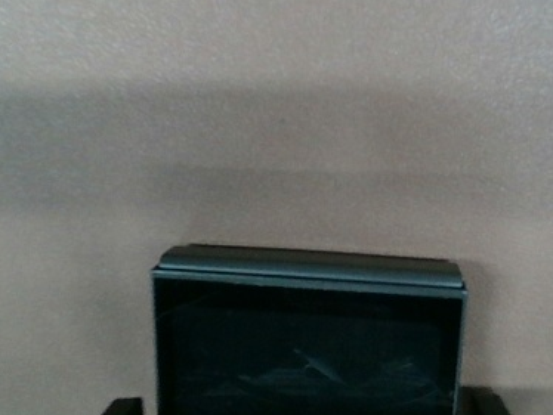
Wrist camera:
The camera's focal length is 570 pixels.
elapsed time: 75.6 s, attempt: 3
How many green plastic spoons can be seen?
None
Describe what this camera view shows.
A dark rectangular object with a glossy black face and a grey upper edge sits at the bottom of the view, against a plain beige-grey surface. Soft shadows fall across the surface, and small black tips poke in at the bottom edge on either side of the object.
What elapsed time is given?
75.6 s
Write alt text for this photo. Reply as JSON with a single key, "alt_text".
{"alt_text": "A dark rectangular object with a glossy black face against a plain beige-grey surface with soft shadows"}
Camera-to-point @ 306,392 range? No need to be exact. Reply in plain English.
0.13 metres, roughly.
